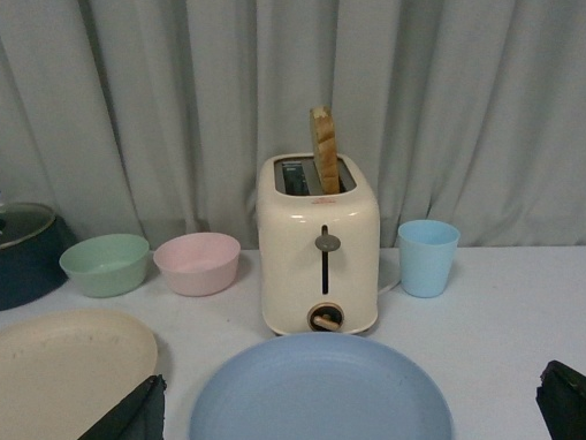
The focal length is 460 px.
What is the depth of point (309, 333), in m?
0.494
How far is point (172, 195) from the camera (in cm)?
67.8
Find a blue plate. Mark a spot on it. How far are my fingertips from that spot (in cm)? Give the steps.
Where the fingertips would meet: at (332, 378), depth ~ 10.0 cm
Blue plate: at (320, 434), depth ~ 40.7 cm
Ahead = object depth - fingertip depth = 40.7 - 10.0 = 30.7 cm
Right of the fingertips ~ 1.4 cm
Down from the fingertips ~ 11.9 cm
Straight-line distance = sqrt(ahead**2 + right**2 + down**2) = sqrt(30.7**2 + 1.4**2 + 11.9**2) = 33.0 cm
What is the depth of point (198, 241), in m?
0.685
